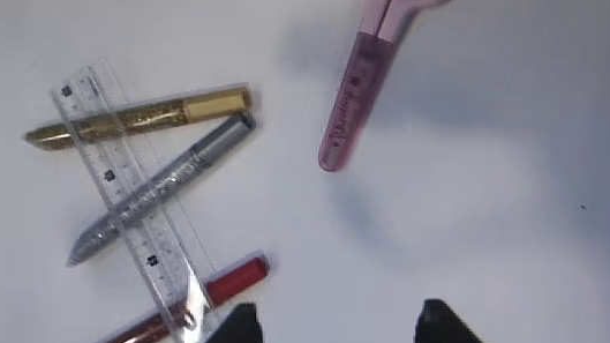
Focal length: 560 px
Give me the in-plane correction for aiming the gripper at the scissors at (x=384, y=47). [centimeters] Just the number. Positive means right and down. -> [+2.7, -2.7]
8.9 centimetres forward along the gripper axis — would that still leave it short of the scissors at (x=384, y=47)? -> yes
